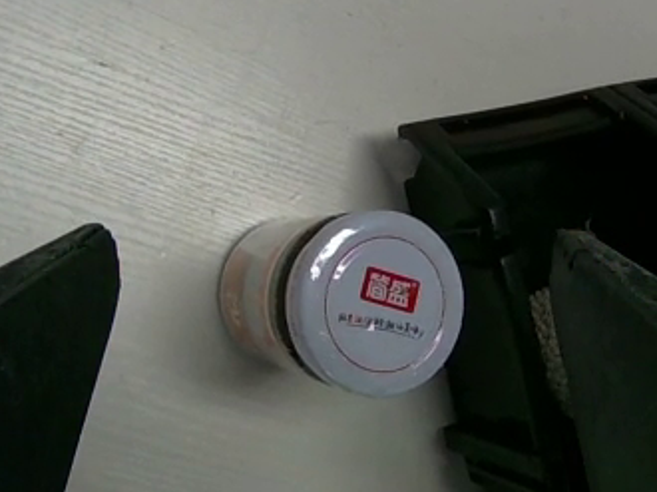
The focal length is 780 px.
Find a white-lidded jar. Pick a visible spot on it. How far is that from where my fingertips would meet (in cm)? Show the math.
Where the fingertips would meet: pixel (330, 243), depth ≈ 14.9 cm
White-lidded jar: pixel (349, 297), depth ≈ 25.0 cm
Ahead = object depth - fingertip depth = 25.0 - 14.9 = 10.1 cm
Right of the fingertips ≈ 0.2 cm
Down from the fingertips ≈ 2.9 cm
Distance = √(ahead² + right² + down²) = √(10.1² + 0.2² + 2.9²) = 10.5 cm
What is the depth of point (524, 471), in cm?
31.1
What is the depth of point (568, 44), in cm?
42.6
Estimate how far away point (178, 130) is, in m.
0.328
